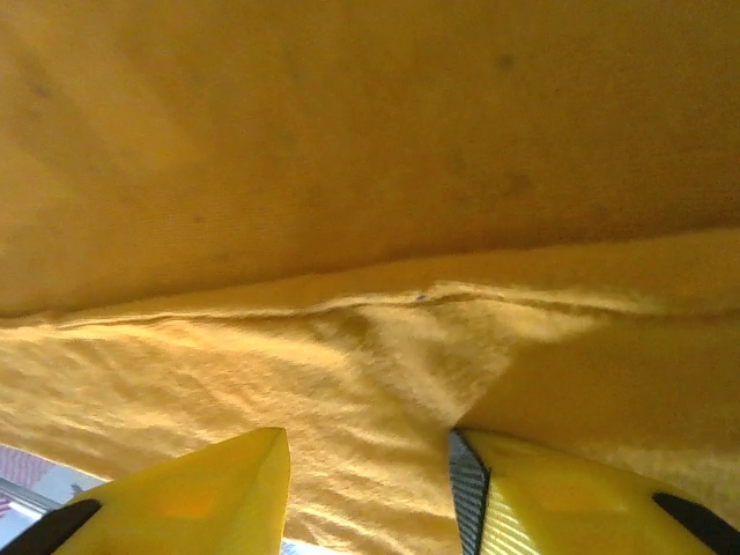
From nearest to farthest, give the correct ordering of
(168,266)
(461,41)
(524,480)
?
(461,41) → (524,480) → (168,266)

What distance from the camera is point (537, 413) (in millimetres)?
76

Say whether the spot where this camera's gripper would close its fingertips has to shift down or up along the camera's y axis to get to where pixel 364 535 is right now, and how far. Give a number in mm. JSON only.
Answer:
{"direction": "down", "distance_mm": 41}

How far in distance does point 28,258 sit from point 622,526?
0.471ft

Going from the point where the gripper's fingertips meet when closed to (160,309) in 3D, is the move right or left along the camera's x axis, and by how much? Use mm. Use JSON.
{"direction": "left", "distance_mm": 45}

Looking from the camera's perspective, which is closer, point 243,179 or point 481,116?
point 481,116

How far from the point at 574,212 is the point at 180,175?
0.201 ft

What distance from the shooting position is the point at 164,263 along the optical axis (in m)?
0.095

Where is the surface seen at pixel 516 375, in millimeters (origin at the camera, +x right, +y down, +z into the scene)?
(24, 15, 73)

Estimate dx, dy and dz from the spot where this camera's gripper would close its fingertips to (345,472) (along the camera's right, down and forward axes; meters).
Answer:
(-0.006, 0.014, 0.022)

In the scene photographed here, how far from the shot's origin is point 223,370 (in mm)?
109

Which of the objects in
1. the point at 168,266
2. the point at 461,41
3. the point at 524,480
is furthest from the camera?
the point at 168,266

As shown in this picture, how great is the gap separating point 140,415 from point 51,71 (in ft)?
0.386

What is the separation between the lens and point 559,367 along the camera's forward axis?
68 millimetres

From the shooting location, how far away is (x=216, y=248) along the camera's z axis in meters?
0.084

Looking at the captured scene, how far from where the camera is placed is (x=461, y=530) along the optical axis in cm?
8.8

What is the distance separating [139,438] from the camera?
17.4cm

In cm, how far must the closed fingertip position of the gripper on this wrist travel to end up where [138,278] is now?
6.5

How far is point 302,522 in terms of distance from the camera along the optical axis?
14.7cm

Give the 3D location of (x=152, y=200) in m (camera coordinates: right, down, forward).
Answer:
(-0.039, -0.015, 0.084)

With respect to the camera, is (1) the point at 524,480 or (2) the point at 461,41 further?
(1) the point at 524,480

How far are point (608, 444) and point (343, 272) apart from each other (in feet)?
0.169

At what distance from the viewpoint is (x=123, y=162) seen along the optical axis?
81 millimetres

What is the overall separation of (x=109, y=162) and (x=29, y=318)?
0.287ft

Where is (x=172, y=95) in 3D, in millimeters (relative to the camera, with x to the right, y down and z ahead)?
(-29, -27, 67)

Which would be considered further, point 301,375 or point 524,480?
point 301,375

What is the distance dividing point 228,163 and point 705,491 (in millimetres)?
92
